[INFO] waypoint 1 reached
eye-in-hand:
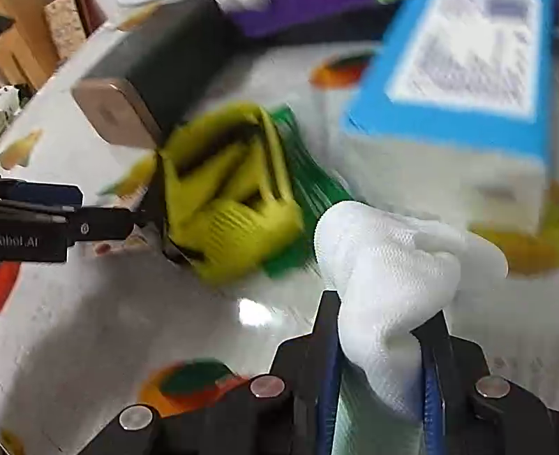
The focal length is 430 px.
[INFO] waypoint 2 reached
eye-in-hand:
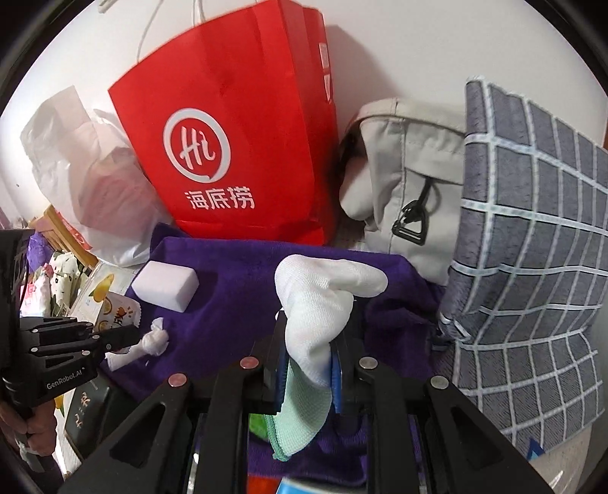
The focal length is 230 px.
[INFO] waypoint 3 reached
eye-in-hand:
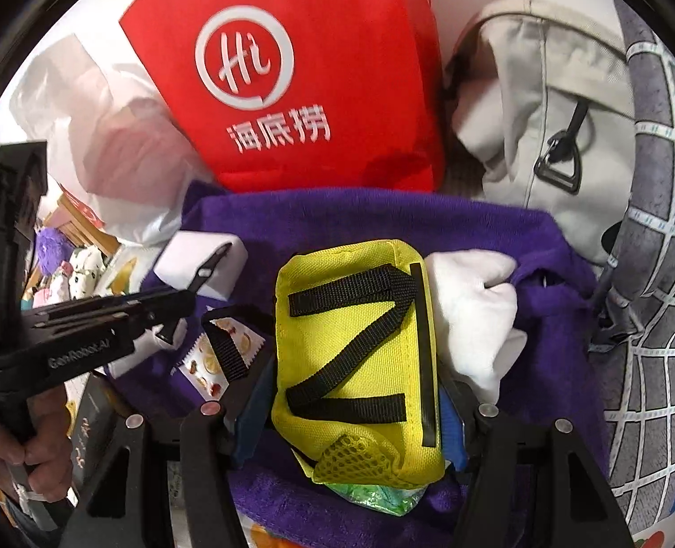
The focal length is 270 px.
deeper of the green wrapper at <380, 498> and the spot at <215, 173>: spot at <215, 173>
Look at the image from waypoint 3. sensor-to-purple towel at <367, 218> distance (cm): 21
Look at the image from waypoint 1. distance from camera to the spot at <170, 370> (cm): 21
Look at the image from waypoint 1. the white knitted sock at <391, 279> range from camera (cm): 10
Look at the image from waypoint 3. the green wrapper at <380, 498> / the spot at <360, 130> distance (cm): 21
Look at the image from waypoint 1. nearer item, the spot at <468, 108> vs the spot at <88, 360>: spot at <468, 108>
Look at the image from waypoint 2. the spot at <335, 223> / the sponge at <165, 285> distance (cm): 22
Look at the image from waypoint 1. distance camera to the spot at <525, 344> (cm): 15
